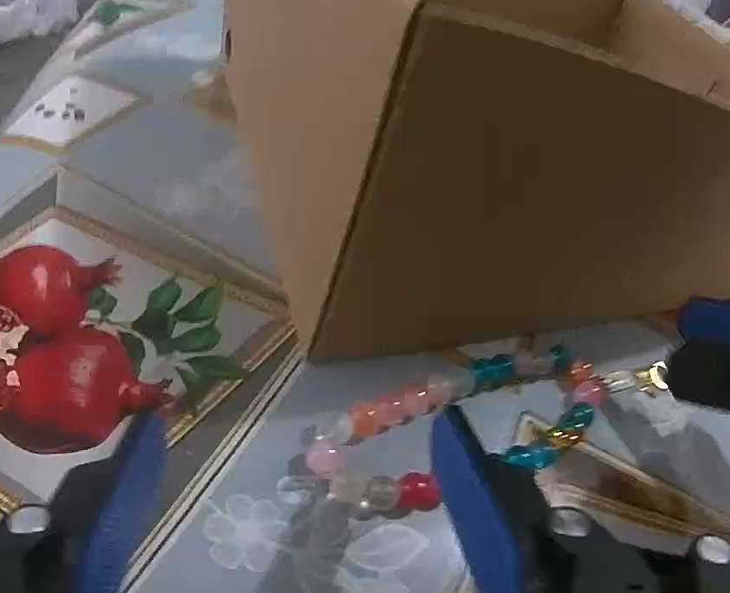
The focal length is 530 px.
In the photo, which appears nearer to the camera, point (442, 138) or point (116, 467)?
point (116, 467)

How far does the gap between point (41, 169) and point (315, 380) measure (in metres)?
0.133

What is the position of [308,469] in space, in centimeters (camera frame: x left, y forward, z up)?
(1.3, 12.9, -4.4)

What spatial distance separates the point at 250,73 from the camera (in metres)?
0.189

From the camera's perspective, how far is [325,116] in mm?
116

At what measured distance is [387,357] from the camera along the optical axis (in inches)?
6.24

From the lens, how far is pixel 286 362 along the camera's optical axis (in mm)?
148

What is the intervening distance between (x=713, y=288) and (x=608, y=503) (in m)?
0.130

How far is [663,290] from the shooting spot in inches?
7.50

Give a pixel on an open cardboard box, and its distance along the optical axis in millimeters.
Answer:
[507, 158], 105 millimeters

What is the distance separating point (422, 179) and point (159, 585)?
0.105 m

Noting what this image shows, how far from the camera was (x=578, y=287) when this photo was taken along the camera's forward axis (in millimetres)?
161

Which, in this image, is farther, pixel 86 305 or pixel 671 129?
pixel 86 305

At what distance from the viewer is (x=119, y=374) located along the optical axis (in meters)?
0.130

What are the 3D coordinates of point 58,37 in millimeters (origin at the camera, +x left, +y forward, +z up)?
(758, 1068, 670)

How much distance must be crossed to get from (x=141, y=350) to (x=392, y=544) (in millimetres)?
84

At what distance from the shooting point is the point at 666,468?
0.160 metres

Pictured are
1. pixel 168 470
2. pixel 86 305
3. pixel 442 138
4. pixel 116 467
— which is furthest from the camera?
pixel 86 305
